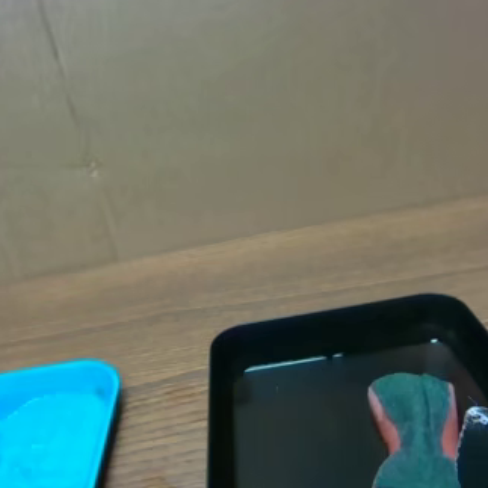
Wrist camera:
The light blue plate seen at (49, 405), relative to the gripper: left side or right side?
Left
gripper to the black tray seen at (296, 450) move?? left right up down fwd back
Right by 47 mm / down by 169 mm / forward by 156 mm
Estimate how much forward motion is left before the fingertips come level with the light blue plate.
240 mm
